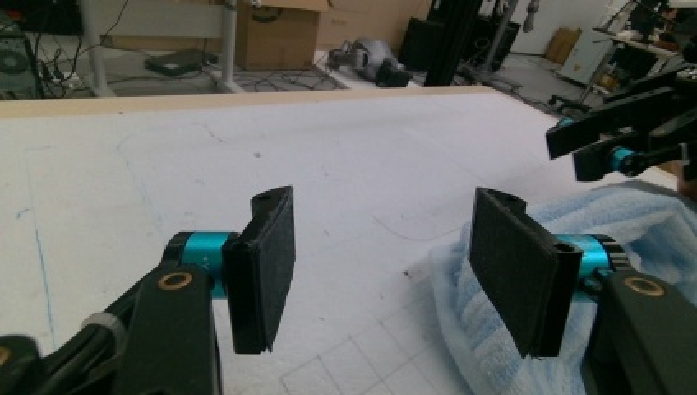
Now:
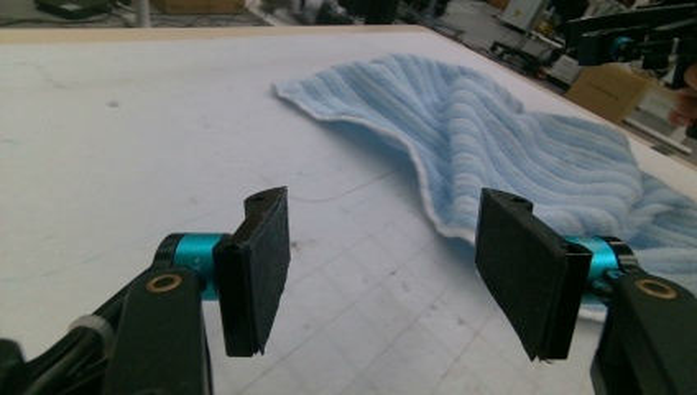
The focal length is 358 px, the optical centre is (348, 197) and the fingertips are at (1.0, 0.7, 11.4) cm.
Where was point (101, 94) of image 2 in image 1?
[248, 147]
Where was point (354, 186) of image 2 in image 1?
[448, 230]
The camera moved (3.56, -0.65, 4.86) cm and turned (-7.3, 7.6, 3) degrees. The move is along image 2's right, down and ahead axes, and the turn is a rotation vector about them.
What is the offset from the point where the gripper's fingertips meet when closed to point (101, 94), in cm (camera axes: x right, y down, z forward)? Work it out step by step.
In image 1: (248, 147)
Lens distortion: small
Without the rotation = (248, 147) rotated by (7.3, -7.6, -3) degrees = (187, 103)
Parallax in x = 187 − 101 = 86 px
Pixels from centre = 187 − 348 = -161 px
Depth = (focal length × move right − pixels from centre × move ahead) ÷ parallax = (358 × 3.56 − (-161) × 4.86) ÷ 86 = (1274.48 − (-782.46)) ÷ 86 = 2056.94 ÷ 86 = 23.9 cm
Right of the camera ≈ -16.7 cm
Down from the camera ≈ -6.9 cm
Offset = (right, down, depth) − fingertips = (-16.7, -6.9, 23.9) − (1.0, 0.7, 11.4) = (-17.7, -7.6, 12.5) cm
Would the fingertips close on that exact spot? no
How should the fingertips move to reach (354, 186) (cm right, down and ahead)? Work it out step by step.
In image 1: (448, 230)
Lens distortion: small
Without the rotation = (448, 230) rotated by (7.3, -7.6, -3) degrees = (398, 180)
Parallax in x = 398 − 354 = 44 px
Pixels from centre = 398 − 348 = 50 px
Depth = (focal length × move right − pixels from centre × move ahead) ÷ parallax = (358 × 3.56 − 50 × 4.86) ÷ 44 = (1274.48 − 243) ÷ 44 = 1031.48 ÷ 44 = 23.4 cm
Right of the camera = (x − centre x) × depth ÷ focal length = (354 − 348) × 23.4 ÷ 358 = 0.4 cm
Down from the camera = (y − centre y) × depth ÷ focal length = (186 − 197) × 23.4 ÷ 358 = -0.7 cm
Offset = (right, down, depth) − fingertips = (0.4, -0.7, 23.4) − (1.0, 0.7, 11.4) = (-0.6, -1.4, 12.0) cm
Would the fingertips close on that exact spot? no
